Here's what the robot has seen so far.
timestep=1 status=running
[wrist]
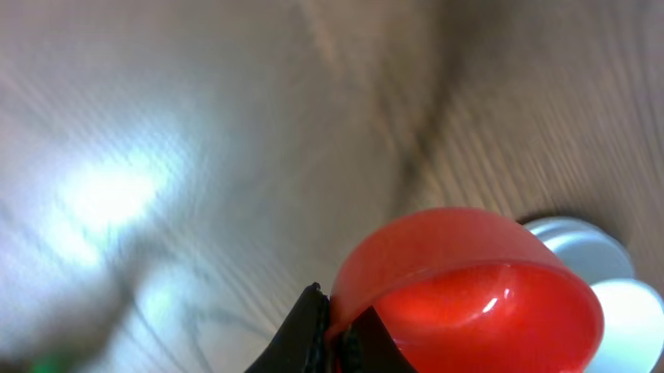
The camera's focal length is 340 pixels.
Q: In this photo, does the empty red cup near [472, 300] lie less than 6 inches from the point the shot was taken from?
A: Yep
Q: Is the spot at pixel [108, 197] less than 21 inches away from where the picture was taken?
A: Yep
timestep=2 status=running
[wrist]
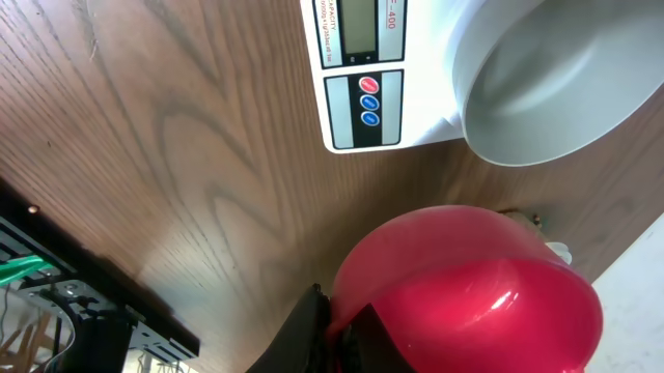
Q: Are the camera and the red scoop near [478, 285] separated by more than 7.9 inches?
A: Nope
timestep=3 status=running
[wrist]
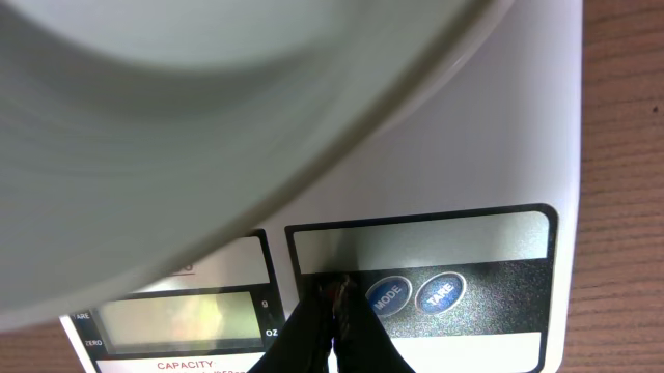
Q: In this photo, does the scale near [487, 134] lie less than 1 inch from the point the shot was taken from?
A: Nope
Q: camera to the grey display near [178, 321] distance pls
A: 4.0 inches
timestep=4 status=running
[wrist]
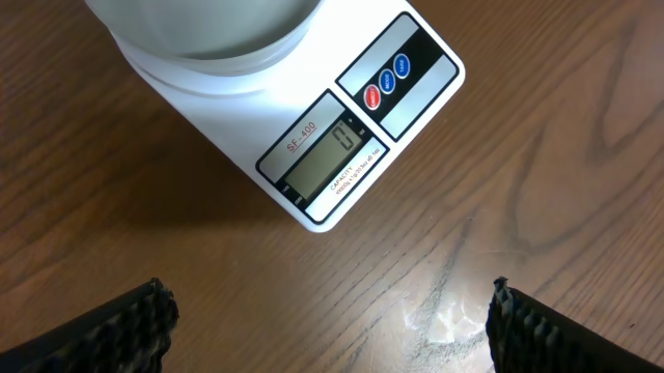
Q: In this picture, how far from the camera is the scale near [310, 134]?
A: 8.2 inches
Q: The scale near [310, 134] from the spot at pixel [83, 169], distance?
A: 5.9 inches
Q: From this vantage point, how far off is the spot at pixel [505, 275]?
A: 9.2 inches
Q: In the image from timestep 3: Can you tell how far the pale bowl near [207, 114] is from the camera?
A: 3.5 inches
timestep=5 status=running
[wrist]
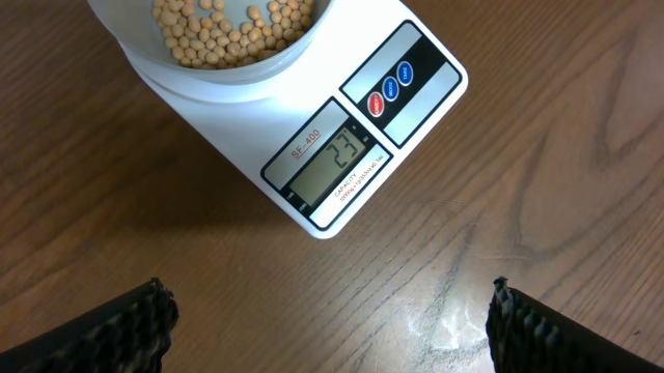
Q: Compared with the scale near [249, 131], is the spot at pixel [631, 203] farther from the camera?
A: Yep
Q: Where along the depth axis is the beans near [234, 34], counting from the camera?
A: 7.2 inches
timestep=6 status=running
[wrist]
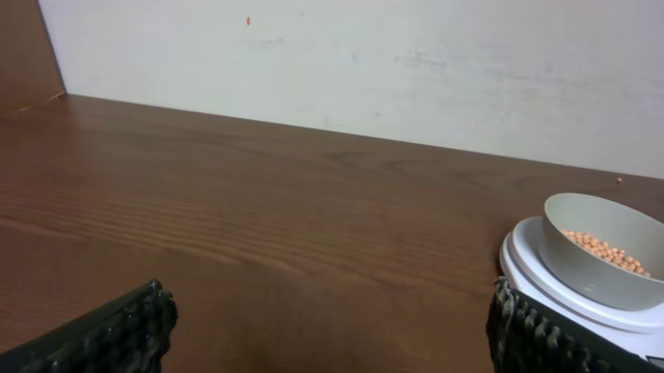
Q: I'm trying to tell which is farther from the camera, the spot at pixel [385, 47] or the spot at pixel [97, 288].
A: The spot at pixel [385, 47]
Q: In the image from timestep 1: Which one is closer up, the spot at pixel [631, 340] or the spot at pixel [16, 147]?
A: The spot at pixel [16, 147]
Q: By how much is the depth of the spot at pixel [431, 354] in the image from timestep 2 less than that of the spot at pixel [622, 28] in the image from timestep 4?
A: 5.5 inches
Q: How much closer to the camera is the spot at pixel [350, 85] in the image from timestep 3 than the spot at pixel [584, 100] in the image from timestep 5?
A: 6.5 inches
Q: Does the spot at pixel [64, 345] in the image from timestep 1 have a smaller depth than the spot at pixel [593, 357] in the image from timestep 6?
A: Nope
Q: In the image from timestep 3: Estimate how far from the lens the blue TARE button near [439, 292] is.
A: 3.6 inches
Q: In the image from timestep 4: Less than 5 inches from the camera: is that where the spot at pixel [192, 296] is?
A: Nope
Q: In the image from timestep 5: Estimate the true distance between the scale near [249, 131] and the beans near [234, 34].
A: 2.1 inches
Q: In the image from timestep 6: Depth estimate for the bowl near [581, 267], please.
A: 10.5 inches
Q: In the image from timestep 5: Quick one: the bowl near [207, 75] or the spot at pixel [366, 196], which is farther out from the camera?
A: The spot at pixel [366, 196]
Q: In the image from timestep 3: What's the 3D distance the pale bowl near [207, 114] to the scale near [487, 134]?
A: 2.8 inches
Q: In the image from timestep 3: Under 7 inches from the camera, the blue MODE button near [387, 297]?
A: Yep
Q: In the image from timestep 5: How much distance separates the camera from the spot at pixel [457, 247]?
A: 9.1 inches
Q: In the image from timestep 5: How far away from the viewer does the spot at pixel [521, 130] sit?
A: 9.5 inches
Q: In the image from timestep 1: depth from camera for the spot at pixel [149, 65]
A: 9.1 inches
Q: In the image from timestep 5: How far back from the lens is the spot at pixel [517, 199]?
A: 9.3 inches
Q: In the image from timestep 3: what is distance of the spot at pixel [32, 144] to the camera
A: 3.6 inches
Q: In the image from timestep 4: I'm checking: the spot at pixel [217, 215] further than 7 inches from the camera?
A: Yep
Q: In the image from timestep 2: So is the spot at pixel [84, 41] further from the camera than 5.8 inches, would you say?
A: Yep
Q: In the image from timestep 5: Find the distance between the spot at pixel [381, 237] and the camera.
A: 9.0 inches
